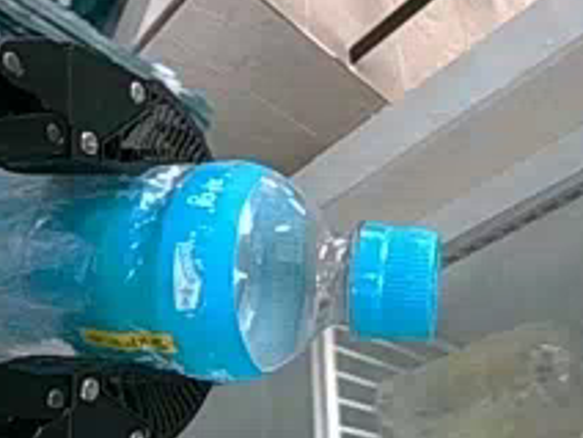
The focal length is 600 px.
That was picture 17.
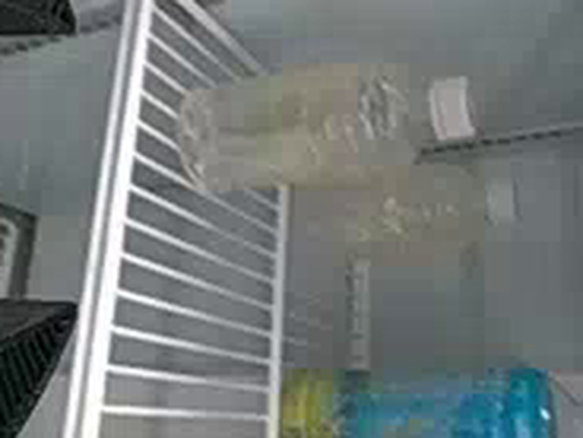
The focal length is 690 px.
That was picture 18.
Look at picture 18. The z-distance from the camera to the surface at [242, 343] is 42.9 cm.
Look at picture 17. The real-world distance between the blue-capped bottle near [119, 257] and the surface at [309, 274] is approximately 4.8 cm.
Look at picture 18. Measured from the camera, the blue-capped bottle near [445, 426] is 39.0 cm away.
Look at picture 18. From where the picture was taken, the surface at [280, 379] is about 44.1 cm away.
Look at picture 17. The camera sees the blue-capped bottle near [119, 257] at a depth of 15.3 cm.
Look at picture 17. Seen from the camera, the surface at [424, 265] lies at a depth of 15.7 cm.
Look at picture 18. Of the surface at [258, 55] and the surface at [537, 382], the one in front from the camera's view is the surface at [537, 382].
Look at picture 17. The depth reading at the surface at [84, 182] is 16.9 cm.
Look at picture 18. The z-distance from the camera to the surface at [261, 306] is 44.4 cm.
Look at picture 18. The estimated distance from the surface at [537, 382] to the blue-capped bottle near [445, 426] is 5.6 cm.
